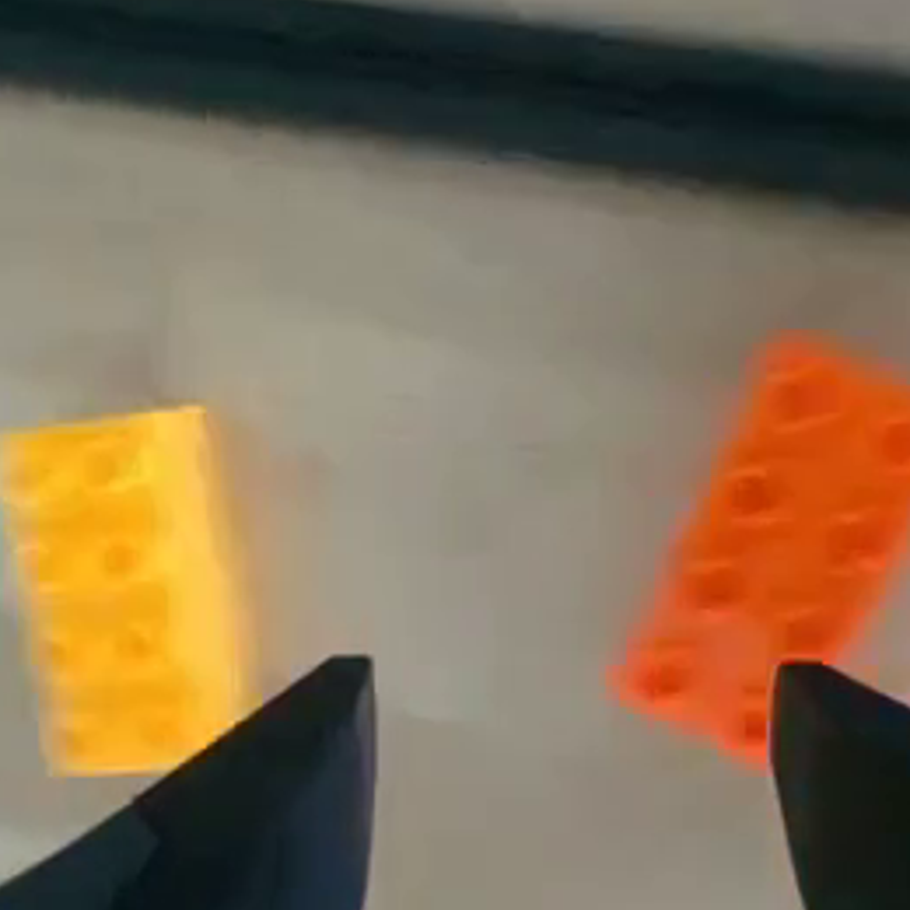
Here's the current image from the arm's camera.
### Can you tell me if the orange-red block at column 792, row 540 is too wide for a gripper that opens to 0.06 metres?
no

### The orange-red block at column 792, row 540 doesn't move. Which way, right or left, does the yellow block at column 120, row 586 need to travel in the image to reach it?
right

